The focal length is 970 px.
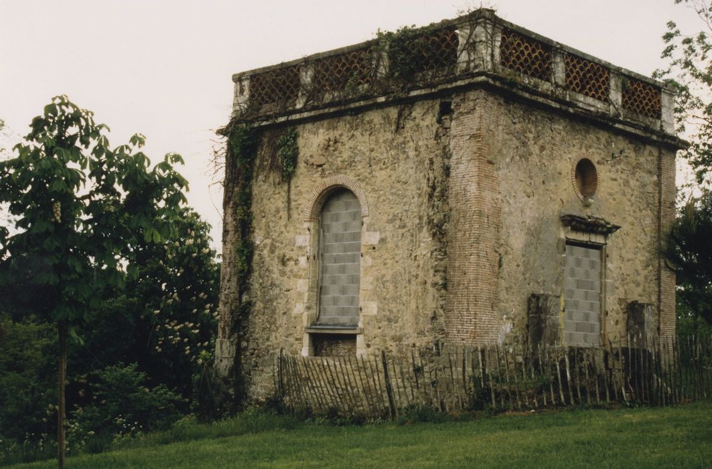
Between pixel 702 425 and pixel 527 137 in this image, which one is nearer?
pixel 702 425

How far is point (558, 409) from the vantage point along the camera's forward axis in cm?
1486

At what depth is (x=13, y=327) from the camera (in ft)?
84.7

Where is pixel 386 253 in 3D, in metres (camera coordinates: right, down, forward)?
(0.52, 0.33, 16.81)

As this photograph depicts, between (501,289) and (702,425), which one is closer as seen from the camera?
(702,425)

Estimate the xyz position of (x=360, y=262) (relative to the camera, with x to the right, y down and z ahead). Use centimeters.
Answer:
(8, 50, 1728)

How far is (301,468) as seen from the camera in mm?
11836

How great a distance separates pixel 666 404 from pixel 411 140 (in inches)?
238

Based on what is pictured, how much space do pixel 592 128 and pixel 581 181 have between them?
0.99 m

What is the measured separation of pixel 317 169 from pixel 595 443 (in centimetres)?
811

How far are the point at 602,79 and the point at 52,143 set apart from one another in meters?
10.9

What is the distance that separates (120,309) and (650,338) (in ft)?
38.9

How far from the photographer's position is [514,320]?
16.1m

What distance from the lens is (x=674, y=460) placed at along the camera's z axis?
10.7 m

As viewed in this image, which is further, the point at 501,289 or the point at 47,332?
the point at 47,332

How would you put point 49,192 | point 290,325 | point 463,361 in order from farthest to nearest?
point 290,325
point 463,361
point 49,192

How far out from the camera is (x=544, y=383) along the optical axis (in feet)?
48.9

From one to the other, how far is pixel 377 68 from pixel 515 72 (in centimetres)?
248

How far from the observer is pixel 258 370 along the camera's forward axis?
18609 millimetres

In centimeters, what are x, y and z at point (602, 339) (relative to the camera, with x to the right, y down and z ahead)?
(455, 193, 1788)

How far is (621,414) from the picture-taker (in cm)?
1423

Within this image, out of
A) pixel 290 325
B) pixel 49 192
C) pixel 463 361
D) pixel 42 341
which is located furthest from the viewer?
pixel 42 341

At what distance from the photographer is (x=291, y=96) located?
1877 cm
